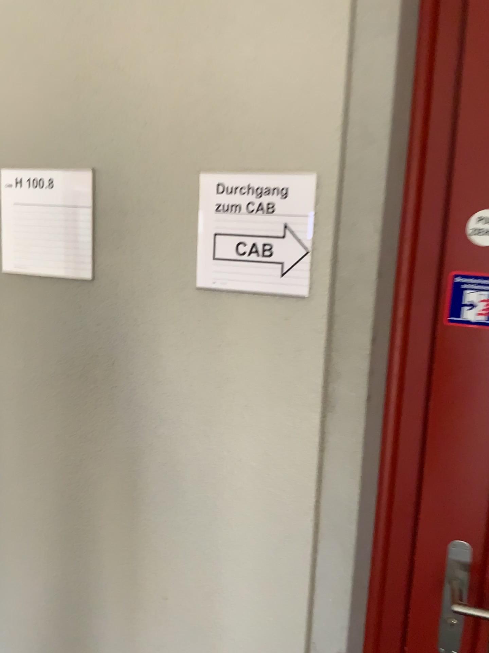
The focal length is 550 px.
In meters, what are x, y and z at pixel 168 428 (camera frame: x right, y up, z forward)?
(-0.15, -0.21, 1.07)

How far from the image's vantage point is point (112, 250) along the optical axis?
1.06m

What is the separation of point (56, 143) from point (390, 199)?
651mm

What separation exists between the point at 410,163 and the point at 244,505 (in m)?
0.69

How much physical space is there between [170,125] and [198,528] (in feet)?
2.52

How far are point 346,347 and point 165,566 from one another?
60 cm

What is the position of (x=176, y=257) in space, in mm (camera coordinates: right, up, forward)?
(-127, 115, 1020)

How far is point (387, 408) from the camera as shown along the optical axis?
100 centimetres

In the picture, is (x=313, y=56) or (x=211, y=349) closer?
(x=313, y=56)

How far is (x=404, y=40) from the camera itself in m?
0.85

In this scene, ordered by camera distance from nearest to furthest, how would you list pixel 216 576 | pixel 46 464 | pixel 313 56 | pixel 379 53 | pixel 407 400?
pixel 379 53 → pixel 313 56 → pixel 407 400 → pixel 216 576 → pixel 46 464

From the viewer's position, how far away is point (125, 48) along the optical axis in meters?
1.00

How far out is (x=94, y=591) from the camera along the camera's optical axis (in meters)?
1.17

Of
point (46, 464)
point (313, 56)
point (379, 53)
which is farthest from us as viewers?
point (46, 464)

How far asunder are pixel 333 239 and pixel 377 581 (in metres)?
0.66

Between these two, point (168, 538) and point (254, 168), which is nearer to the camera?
point (254, 168)

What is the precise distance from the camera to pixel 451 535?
98 centimetres

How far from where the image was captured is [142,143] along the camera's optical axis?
1010 mm

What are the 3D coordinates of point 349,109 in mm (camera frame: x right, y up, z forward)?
(166, 331, 862)

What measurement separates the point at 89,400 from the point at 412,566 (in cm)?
70

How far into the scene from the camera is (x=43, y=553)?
1.20m

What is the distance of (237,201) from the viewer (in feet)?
3.18

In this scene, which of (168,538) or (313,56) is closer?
(313,56)
